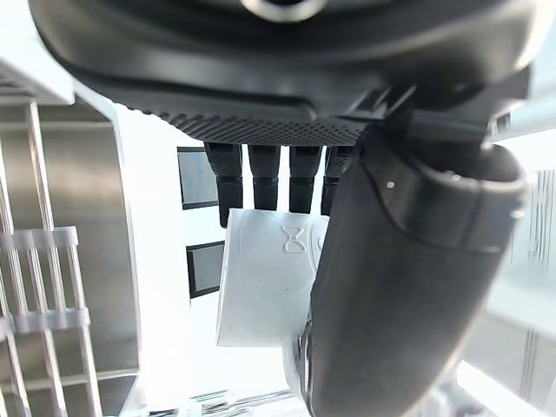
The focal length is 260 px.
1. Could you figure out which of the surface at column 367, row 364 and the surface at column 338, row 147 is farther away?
the surface at column 338, row 147
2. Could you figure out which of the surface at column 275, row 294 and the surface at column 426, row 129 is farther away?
the surface at column 275, row 294
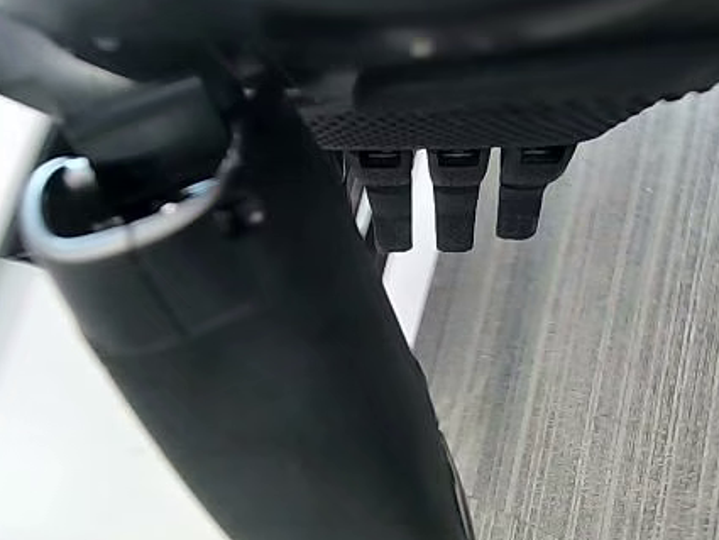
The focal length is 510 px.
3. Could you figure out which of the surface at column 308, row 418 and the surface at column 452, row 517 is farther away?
the surface at column 452, row 517
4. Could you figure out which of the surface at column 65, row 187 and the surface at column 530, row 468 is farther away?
the surface at column 530, row 468
